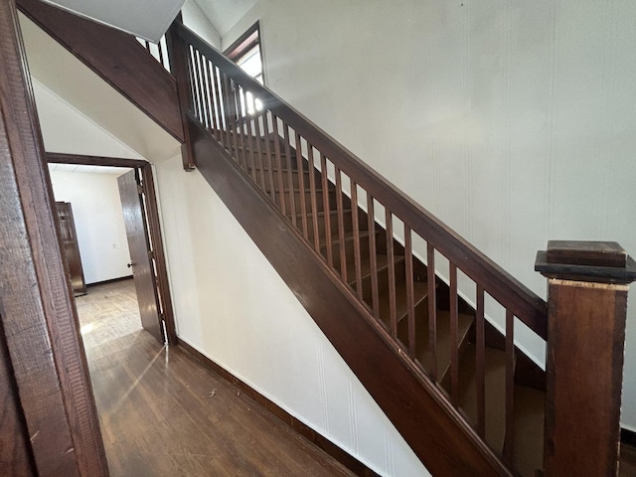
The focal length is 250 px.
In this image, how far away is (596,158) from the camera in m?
1.35

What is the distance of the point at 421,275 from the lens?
2.02 meters

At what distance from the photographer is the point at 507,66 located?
1.52 m

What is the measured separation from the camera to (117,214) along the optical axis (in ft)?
20.8

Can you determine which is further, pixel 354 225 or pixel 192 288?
pixel 192 288

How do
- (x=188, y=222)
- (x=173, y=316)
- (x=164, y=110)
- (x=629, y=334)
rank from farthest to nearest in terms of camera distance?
1. (x=173, y=316)
2. (x=188, y=222)
3. (x=164, y=110)
4. (x=629, y=334)

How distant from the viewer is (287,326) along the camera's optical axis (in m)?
1.64

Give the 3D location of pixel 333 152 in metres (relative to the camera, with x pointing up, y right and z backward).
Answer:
(0.41, 0.07, -1.19)

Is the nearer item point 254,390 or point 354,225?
point 354,225

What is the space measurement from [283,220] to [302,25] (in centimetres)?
230

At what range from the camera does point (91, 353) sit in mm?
2869

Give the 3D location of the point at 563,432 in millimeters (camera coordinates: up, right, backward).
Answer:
(-584, 739, -747)

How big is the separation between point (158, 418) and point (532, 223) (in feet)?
9.65

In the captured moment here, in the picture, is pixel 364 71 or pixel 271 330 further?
pixel 364 71

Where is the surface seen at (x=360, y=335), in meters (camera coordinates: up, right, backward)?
(-0.47, 0.21, -1.22)

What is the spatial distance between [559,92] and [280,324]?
2163mm

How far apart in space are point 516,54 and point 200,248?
8.88 ft

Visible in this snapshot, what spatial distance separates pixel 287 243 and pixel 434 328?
0.86 meters

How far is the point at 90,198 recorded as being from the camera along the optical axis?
234 inches

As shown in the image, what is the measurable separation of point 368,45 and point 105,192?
277 inches

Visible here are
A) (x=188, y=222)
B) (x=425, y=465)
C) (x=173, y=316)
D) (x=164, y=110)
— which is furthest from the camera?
(x=173, y=316)

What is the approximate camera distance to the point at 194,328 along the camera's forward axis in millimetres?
2627

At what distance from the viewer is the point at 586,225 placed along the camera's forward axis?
141 centimetres
